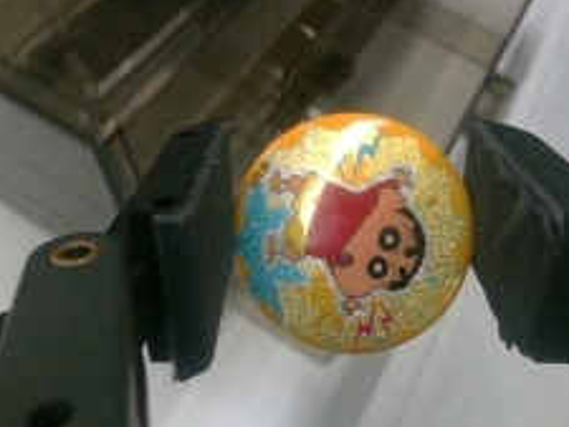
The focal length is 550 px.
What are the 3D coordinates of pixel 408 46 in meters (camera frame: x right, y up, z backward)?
(0.067, 0.090, -0.294)

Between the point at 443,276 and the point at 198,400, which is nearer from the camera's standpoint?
the point at 443,276

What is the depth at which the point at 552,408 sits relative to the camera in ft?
0.657

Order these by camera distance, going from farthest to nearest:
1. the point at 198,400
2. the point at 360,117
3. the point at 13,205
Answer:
1. the point at 13,205
2. the point at 198,400
3. the point at 360,117

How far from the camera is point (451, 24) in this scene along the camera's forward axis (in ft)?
1.004

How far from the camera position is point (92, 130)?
0.126 metres

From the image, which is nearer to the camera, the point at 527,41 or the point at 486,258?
the point at 486,258

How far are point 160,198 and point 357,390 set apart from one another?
0.479 feet

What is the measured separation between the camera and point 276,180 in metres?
0.093

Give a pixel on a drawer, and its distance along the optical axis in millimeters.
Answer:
[484,26], 307 millimeters

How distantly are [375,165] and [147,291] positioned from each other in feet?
0.135

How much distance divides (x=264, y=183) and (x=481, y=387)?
152mm

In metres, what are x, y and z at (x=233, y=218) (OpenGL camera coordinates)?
(-0.009, -0.001, -0.098)

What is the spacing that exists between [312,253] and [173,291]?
24mm

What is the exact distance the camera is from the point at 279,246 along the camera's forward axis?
0.300 feet

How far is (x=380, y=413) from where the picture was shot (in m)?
0.197

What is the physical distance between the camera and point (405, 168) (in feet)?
0.297

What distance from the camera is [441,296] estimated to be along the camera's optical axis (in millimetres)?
90

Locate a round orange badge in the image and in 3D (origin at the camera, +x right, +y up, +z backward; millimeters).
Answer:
(352, 231), at (11, -3, -90)
